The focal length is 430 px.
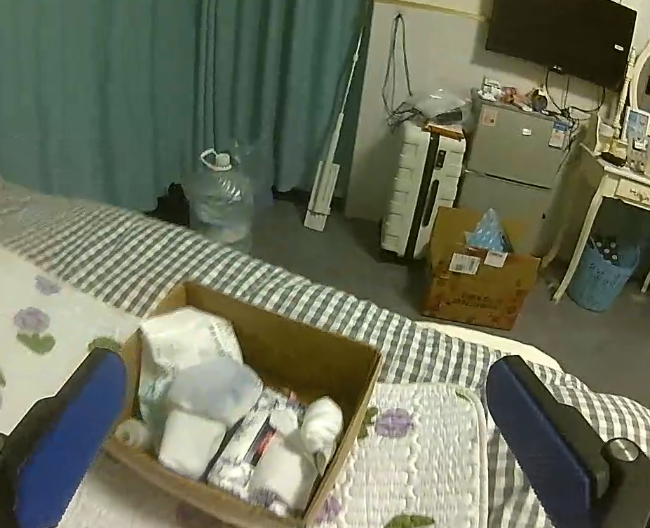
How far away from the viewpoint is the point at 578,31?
154.3 centimetres

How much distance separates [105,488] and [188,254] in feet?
1.233

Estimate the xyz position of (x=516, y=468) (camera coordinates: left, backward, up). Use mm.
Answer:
(-185, -356, -201)

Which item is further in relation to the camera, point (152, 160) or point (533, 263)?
point (152, 160)

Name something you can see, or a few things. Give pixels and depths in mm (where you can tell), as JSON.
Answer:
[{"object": "white suitcase", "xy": [421, 191], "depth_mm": 1773}, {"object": "water jug", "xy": [221, 198]}, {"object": "floor box", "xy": [477, 283], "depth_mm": 1556}]

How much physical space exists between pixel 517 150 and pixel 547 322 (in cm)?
76.0

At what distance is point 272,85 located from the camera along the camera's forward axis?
2136mm

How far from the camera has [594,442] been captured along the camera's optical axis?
72mm

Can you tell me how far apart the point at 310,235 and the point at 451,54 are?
1.126 meters

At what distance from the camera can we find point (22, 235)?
58.1 cm

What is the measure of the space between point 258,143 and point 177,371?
1976 mm

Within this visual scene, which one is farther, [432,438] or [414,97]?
[414,97]

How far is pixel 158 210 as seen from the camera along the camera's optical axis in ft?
6.857

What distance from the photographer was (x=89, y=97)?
4.578 feet

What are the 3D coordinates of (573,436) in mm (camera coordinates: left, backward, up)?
(-52, -75, -37)

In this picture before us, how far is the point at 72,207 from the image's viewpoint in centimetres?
69.6

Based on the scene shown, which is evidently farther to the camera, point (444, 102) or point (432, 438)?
point (444, 102)

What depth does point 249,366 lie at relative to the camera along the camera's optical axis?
482mm
